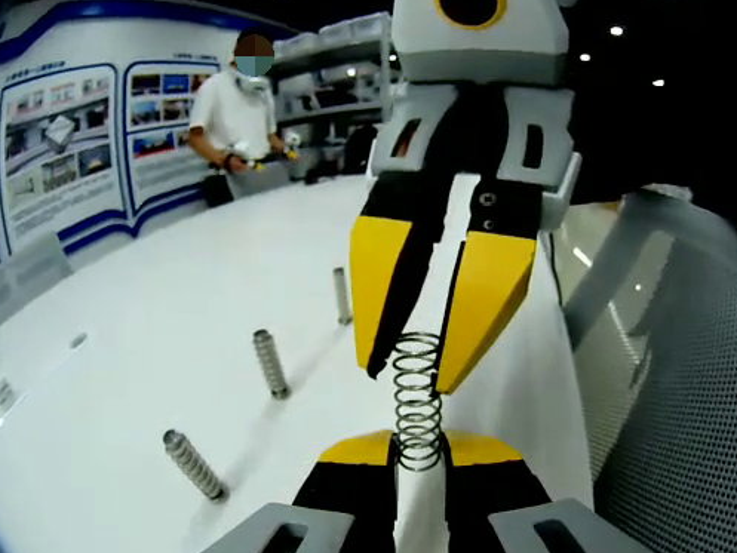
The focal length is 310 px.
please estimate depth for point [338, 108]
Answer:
2.136 meters
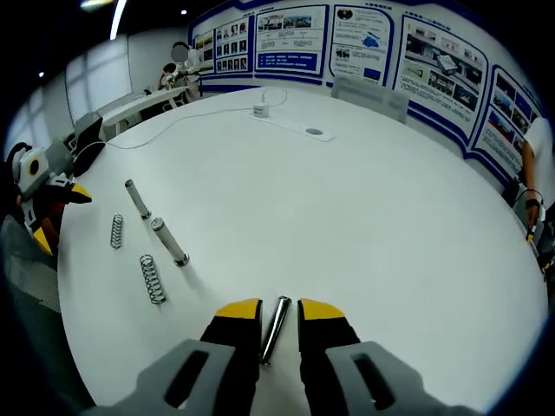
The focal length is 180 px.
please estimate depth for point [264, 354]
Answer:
0.102 meters
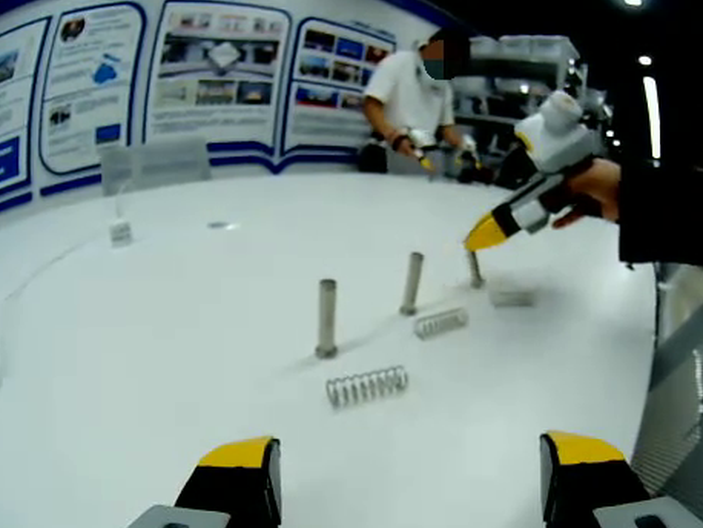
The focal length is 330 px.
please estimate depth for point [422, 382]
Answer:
0.211 meters
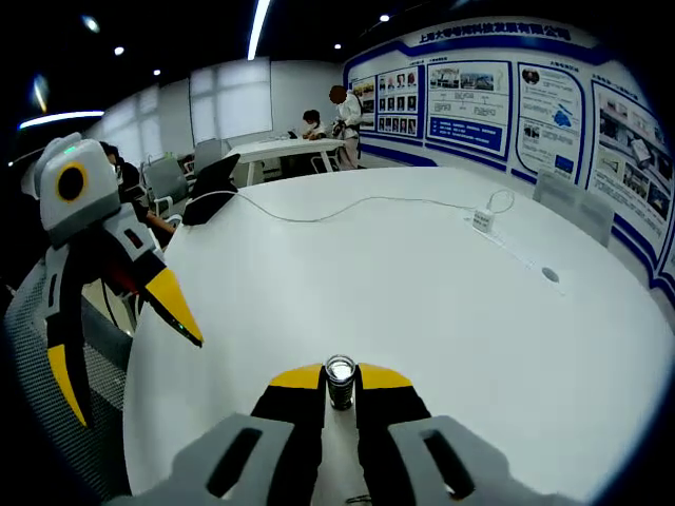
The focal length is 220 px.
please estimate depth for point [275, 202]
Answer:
0.489 meters
